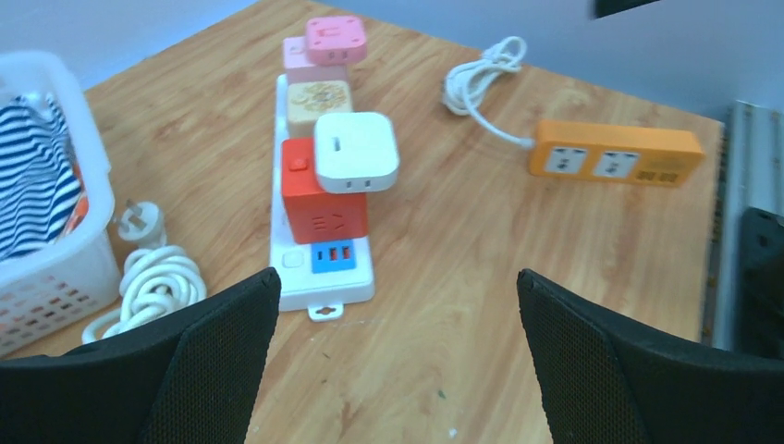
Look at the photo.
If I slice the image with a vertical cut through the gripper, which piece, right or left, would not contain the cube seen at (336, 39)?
right
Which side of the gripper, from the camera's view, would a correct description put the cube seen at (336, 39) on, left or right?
left
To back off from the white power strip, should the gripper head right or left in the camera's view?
right
